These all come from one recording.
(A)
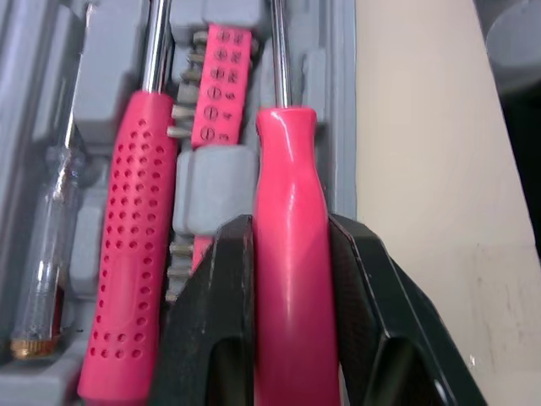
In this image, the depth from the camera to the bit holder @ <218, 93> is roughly one hundred ten millimetres.
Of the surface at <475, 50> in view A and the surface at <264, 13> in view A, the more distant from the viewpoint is the surface at <475, 50> in view A.
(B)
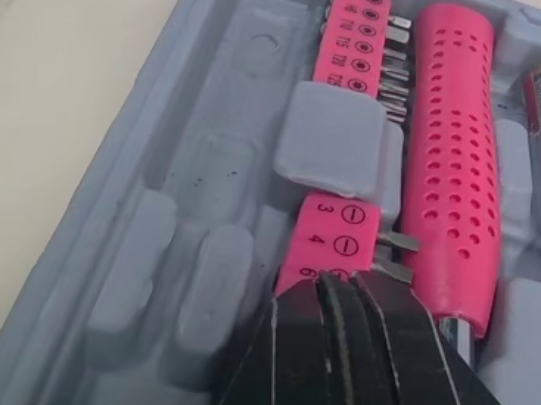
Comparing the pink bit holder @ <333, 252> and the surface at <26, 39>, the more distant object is the surface at <26, 39>.
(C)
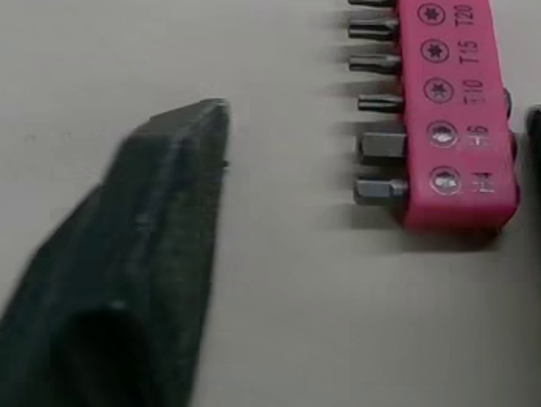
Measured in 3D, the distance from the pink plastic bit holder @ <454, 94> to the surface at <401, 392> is forty-four millimetres.
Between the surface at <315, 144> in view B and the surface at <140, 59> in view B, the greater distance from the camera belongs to the surface at <140, 59> in view B.
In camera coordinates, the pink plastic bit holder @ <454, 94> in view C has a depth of ninety-one millimetres.
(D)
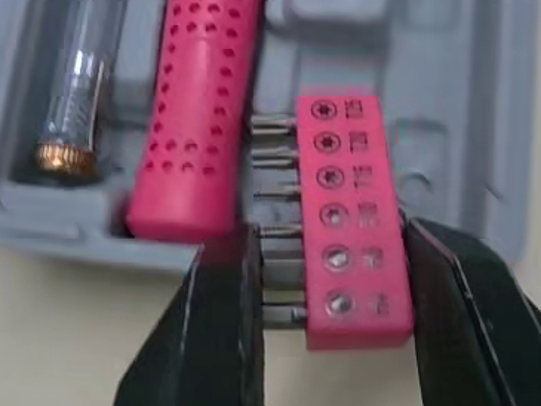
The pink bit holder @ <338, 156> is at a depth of one hundred eight millimetres.
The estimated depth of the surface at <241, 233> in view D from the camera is ninety millimetres.
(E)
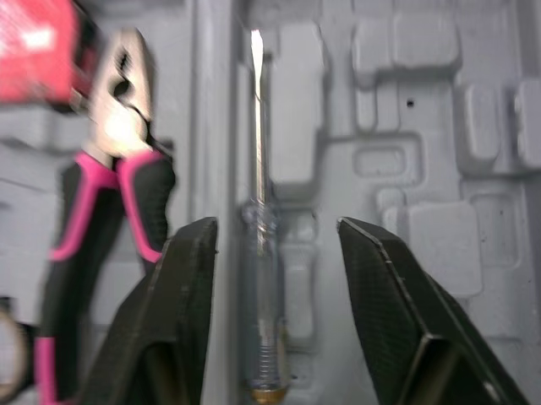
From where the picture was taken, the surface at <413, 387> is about sixty-two millimetres away.
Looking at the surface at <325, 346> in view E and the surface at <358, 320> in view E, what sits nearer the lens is the surface at <358, 320> in view E.
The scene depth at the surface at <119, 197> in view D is one hundred thirty millimetres.
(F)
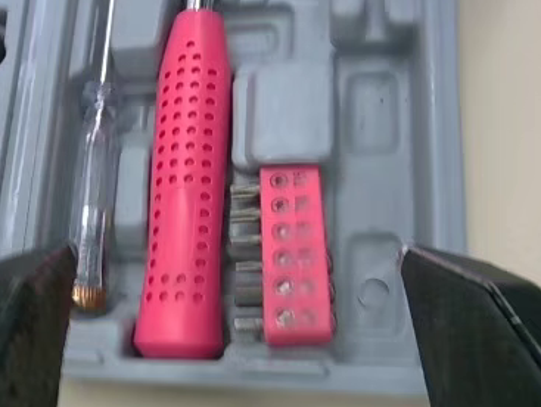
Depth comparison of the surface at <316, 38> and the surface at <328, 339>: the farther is the surface at <316, 38>.
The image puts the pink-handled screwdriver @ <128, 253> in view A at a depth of one hundred millimetres.
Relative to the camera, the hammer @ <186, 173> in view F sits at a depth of one hundred fifty-nine millimetres.
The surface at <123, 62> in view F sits one hundred seventy-nine millimetres from the camera.
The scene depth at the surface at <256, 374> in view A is seventy-six millimetres.
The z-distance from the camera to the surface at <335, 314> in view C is eighty-eight millimetres.
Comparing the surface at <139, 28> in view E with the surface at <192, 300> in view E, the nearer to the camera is the surface at <192, 300> in view E.
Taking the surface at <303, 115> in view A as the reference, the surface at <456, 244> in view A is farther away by twenty-nine millimetres.
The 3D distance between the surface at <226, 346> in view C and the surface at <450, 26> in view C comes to sixty millimetres.
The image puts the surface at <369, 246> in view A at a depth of seventy-one millimetres.
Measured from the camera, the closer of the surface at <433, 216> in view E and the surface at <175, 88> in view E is the surface at <433, 216> in view E.
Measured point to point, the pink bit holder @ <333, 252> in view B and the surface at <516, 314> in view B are thirty-seven millimetres apart.
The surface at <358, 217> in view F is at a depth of one hundred sixty-three millimetres.
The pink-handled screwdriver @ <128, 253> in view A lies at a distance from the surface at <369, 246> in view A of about seventy millimetres.
